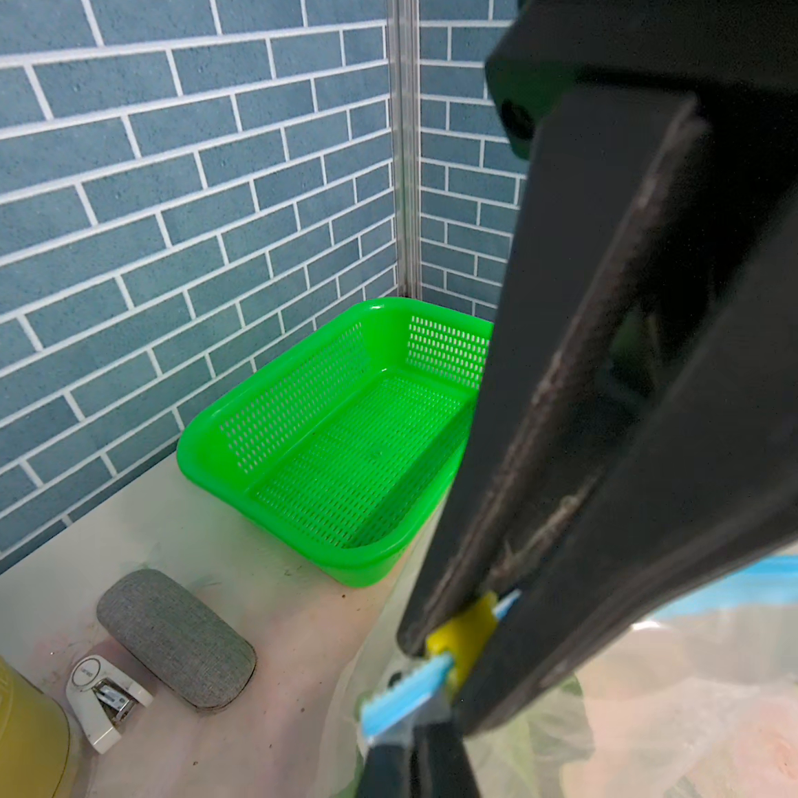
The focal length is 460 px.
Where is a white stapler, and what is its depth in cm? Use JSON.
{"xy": [102, 690], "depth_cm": 36.3}
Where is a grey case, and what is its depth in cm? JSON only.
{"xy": [179, 638], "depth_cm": 37.6}
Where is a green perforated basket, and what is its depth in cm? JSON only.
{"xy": [327, 449], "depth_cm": 57.3}
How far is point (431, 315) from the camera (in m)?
0.617
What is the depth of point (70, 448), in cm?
49.3
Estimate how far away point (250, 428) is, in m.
0.515
